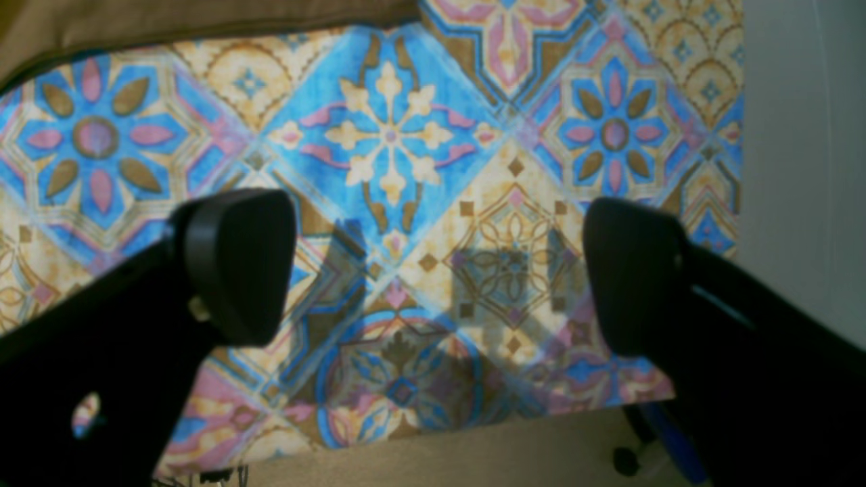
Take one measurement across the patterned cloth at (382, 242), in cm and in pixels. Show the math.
Real size ≈ 20.4 cm
Endpoints: (348, 27), (413, 434)
Size in the image = √((413 − 348)² + (434 − 27)²) = 412 px
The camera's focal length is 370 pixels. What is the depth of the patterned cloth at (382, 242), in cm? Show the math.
Depth = focal length × real size ÷ size in the image = 370 × 20.4 ÷ 412 = 18.3 cm
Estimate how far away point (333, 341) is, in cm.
18.2
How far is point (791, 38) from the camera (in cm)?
22.3
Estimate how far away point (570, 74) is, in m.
0.194
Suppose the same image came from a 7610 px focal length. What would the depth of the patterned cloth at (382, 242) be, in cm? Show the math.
Depth = focal length × real size ÷ size in the image = 7610 × 20.4 ÷ 412 = 376.8 cm
